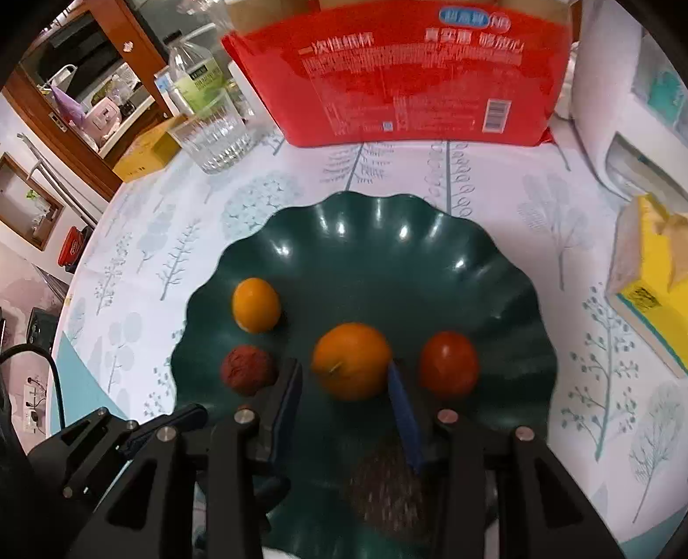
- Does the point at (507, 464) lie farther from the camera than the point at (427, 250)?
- no
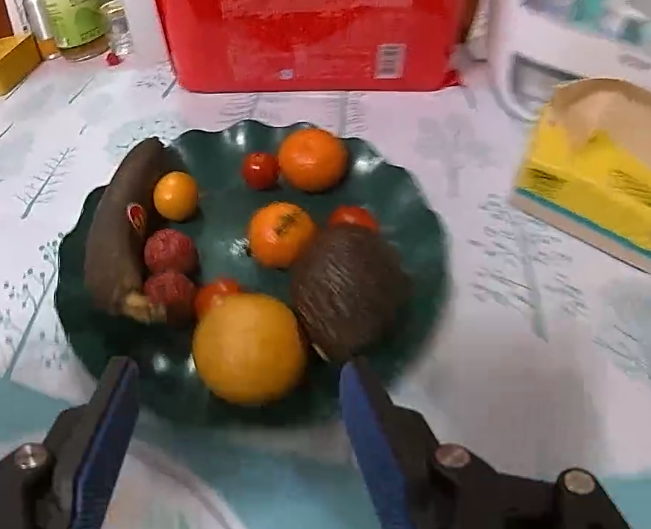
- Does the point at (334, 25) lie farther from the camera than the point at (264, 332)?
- yes
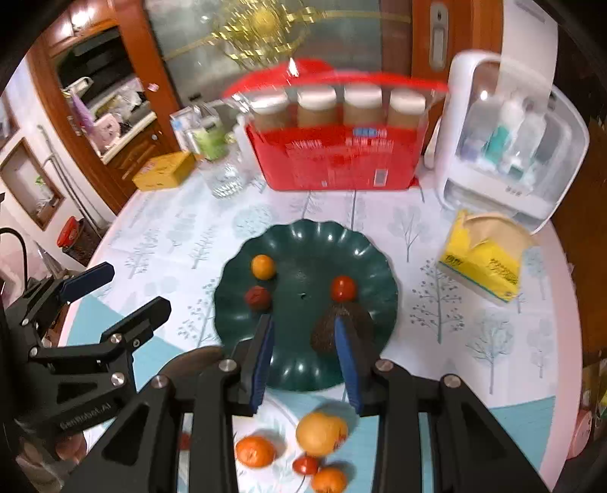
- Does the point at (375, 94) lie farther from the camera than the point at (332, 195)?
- no
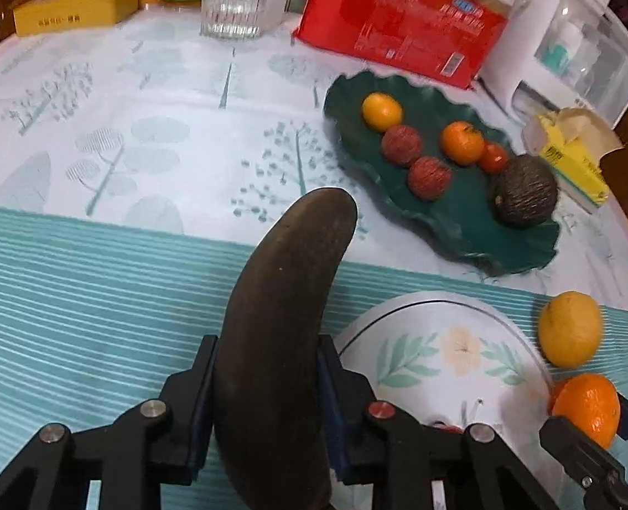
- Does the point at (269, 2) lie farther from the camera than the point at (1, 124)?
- yes
